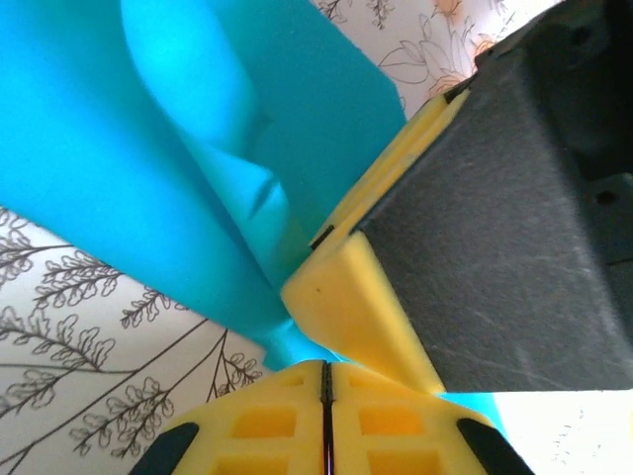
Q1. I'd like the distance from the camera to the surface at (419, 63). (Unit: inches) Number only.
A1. 5.8

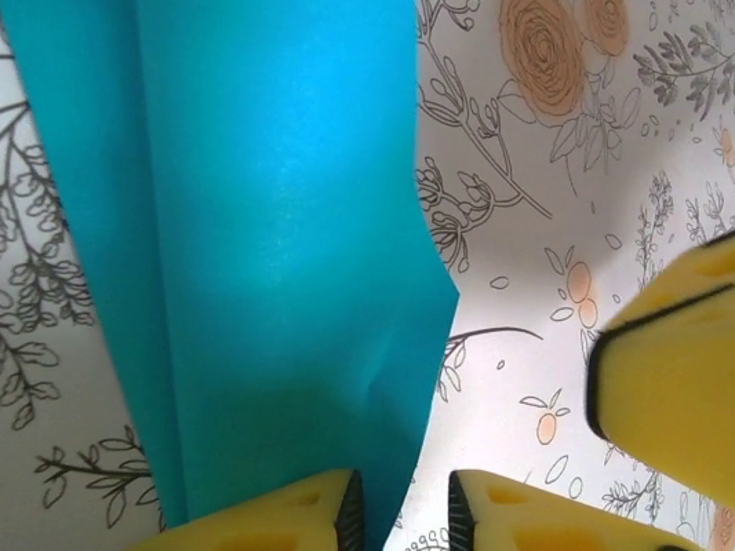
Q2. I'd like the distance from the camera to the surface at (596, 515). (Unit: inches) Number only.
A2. 2.7

